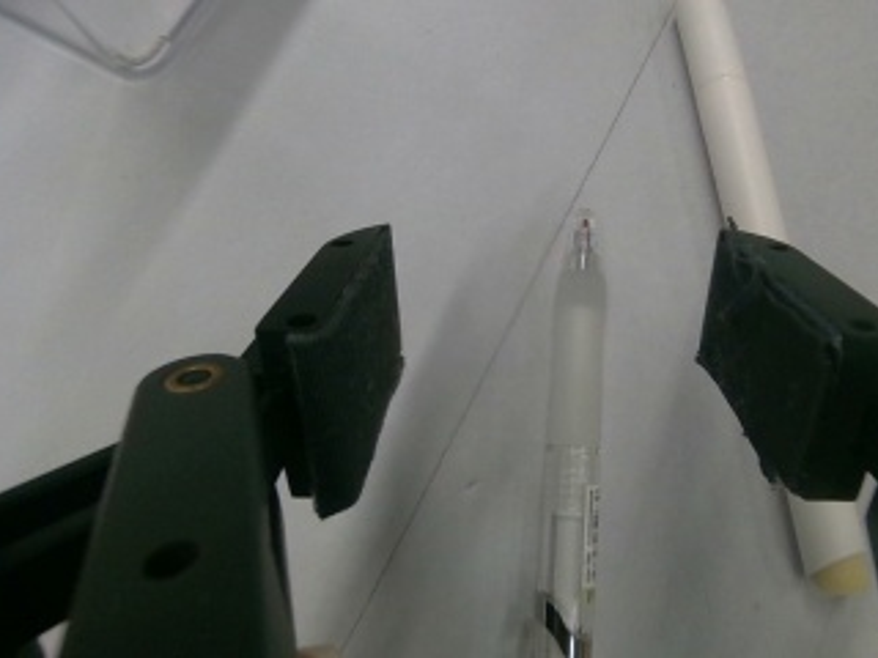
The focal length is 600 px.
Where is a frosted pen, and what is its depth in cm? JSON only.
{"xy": [580, 305], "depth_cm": 14.1}
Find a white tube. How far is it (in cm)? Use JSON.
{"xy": [829, 535], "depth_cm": 12.5}
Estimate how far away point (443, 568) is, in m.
0.128
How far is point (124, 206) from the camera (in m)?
0.139
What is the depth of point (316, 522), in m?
0.128
